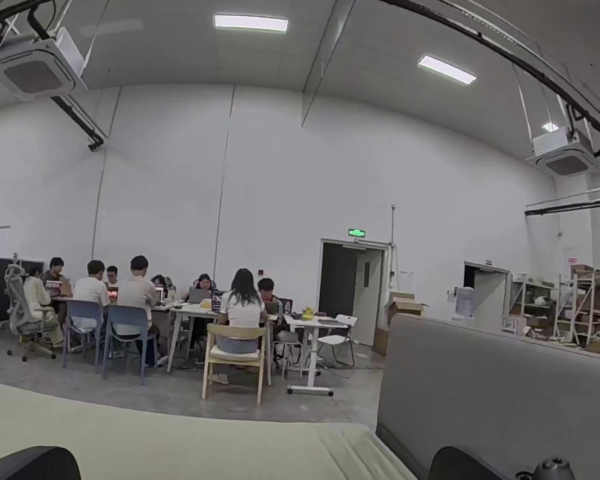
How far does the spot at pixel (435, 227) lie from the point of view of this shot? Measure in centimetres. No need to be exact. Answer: around 703cm
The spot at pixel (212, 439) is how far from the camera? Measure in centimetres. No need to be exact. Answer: around 92cm
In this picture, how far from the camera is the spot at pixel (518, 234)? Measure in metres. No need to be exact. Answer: around 7.77m
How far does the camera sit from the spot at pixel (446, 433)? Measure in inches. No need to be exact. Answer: around 29in
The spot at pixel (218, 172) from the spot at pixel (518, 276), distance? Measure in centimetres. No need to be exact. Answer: around 838cm
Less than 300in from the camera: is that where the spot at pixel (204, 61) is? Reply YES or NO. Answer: YES
